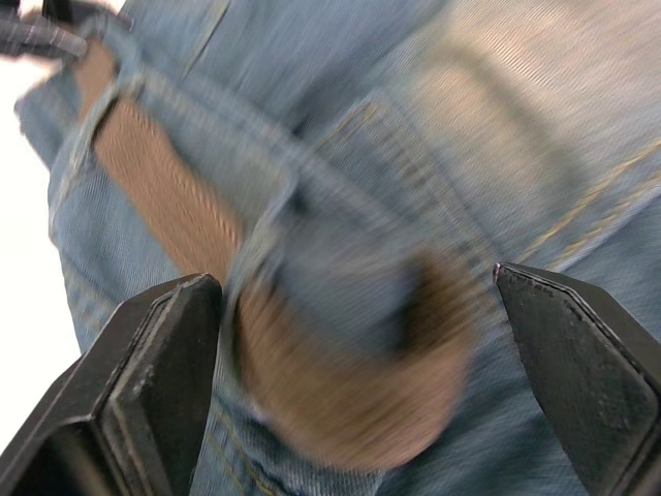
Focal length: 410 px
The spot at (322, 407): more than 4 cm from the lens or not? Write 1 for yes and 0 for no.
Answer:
1
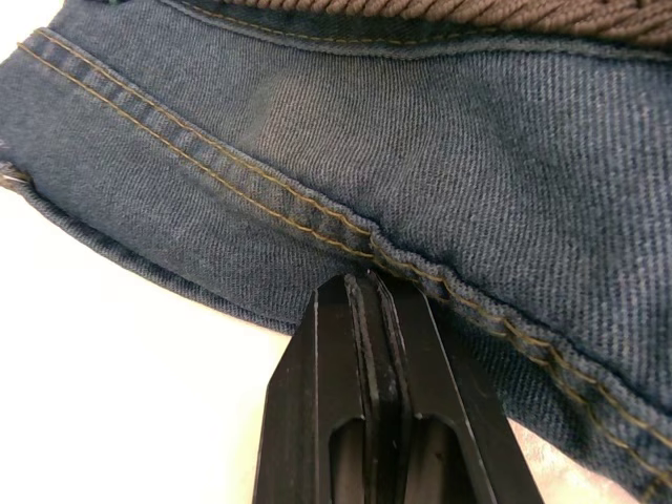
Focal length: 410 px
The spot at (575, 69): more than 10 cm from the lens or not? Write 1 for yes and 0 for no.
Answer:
0
